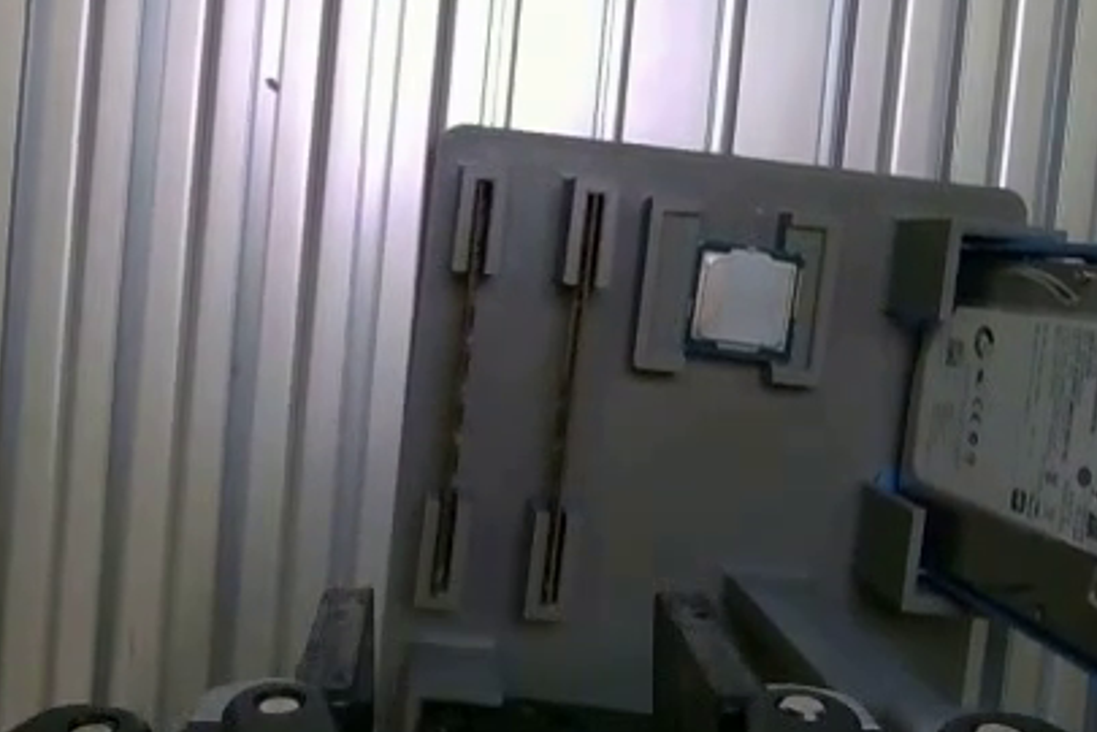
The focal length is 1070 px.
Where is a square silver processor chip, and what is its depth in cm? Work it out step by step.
Position in the image: (740, 302)
Opposite edges: (735, 353), (752, 248)
Span in the image = sqrt((752 - 735)^2 + (353 - 248)^2) = 106 px
Physical span: about 3.5 cm
Depth = focal length * physical span / span in the image = 1070 * 3.5 / 106 = 35.3 cm
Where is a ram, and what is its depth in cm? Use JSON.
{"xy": [570, 408], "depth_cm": 36.2}
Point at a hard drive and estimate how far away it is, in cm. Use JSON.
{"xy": [1073, 440], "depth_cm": 28.1}
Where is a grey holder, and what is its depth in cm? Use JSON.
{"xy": [762, 516], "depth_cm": 37.0}
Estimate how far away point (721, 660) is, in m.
0.122
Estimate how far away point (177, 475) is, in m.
0.373
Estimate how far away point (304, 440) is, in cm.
37.3
